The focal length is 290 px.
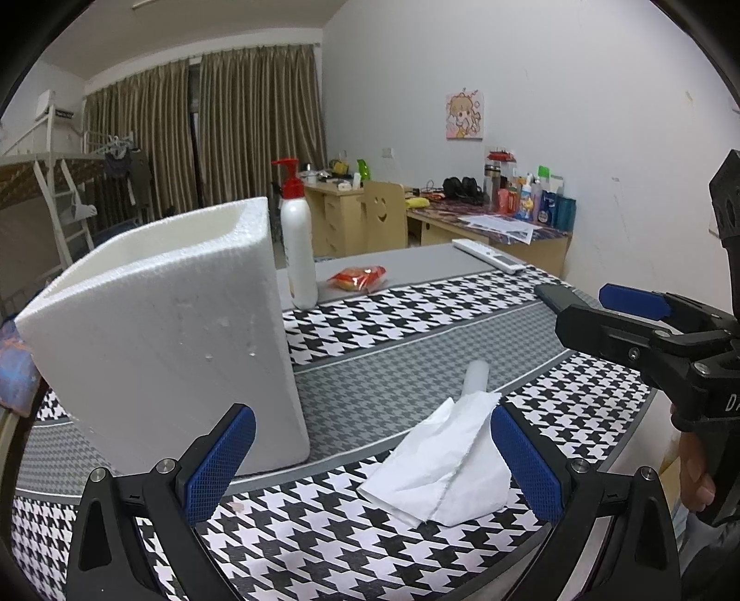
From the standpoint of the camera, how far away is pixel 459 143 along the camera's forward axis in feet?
4.408

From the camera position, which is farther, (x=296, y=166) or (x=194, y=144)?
(x=194, y=144)

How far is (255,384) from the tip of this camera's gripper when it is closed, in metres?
0.059

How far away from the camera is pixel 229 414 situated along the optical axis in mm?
92

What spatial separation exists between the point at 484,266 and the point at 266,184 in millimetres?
3472

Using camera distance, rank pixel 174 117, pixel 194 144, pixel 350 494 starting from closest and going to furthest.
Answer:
pixel 350 494 < pixel 174 117 < pixel 194 144

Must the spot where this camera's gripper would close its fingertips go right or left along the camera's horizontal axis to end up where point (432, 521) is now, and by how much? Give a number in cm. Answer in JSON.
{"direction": "right", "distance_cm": 3.8}

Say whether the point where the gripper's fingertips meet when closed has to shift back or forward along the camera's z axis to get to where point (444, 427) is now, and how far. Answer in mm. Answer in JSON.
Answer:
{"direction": "forward", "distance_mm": 43}

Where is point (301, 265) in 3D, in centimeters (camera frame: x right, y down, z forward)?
(-8.7, -6.9, 34.0)

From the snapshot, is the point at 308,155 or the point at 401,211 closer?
the point at 401,211

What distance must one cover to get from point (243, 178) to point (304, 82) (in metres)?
1.522

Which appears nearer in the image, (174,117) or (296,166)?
(296,166)

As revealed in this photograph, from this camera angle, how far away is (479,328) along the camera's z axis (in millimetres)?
332

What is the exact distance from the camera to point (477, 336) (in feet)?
1.046

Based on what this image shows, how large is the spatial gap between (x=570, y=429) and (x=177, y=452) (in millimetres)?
306

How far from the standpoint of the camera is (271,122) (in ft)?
9.034

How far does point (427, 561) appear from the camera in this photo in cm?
12.2

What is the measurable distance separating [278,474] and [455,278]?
0.401 m

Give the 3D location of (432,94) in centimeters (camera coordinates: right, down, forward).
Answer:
(37.8, -143.5, 134.4)

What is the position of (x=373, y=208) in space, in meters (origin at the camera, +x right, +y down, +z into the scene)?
(0.005, -0.522, 1.244)

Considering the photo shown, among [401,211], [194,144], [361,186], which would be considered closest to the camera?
[401,211]

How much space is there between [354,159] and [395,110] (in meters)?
0.932

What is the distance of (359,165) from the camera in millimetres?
2357

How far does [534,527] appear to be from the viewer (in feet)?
0.424

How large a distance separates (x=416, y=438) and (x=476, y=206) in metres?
1.265

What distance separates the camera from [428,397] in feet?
0.794

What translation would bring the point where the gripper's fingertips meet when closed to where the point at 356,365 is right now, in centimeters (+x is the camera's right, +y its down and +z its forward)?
(-1.6, 0.9, 14.9)
